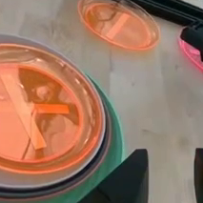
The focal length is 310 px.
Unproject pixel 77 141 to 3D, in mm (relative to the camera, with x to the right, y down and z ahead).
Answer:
(-23, 41, 317)

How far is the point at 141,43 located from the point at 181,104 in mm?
139

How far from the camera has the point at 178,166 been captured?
0.395m

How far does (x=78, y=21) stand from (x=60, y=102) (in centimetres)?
22.4

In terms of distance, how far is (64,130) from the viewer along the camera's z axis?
32.4 centimetres

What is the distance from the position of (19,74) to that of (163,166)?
0.671 ft

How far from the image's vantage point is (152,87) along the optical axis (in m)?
0.482

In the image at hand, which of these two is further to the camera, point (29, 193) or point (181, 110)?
point (181, 110)

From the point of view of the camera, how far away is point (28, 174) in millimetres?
267

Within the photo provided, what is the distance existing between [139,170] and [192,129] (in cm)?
38.8

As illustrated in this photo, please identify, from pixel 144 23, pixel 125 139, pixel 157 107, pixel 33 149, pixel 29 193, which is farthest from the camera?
pixel 144 23

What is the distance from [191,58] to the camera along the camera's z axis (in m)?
0.571

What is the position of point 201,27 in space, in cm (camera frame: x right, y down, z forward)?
(14.5, -10.8, 43.4)

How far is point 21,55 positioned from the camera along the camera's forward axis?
0.356 metres

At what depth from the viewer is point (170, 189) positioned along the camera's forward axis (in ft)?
1.205

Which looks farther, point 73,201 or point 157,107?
point 157,107

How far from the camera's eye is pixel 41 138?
30.8cm

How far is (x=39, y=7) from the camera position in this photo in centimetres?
51.5

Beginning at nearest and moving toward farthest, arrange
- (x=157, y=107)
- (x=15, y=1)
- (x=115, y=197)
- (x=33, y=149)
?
1. (x=115, y=197)
2. (x=33, y=149)
3. (x=157, y=107)
4. (x=15, y=1)

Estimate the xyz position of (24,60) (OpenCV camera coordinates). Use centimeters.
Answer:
(-8.4, -4.5, 35.6)

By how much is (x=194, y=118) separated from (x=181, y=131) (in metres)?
0.044

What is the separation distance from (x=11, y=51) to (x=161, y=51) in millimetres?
292

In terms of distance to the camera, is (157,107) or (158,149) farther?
(157,107)
